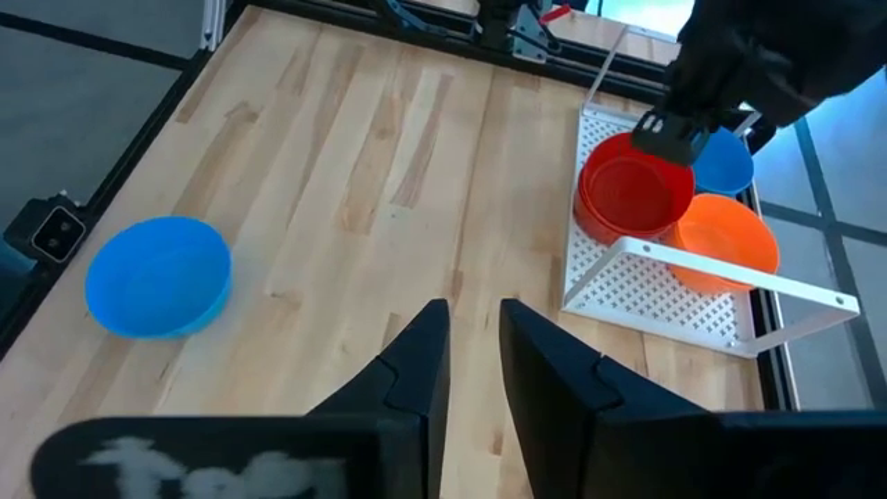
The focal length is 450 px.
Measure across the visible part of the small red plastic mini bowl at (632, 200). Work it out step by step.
Physical size ~ 11.6 cm
Opposite edges: (583, 170), (675, 221)
Size in the image = sqrt((675 - 583)**2 + (221 - 170)**2) = 105 px
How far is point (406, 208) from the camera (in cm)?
52.5
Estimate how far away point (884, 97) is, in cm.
225.5
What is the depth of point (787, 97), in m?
0.314
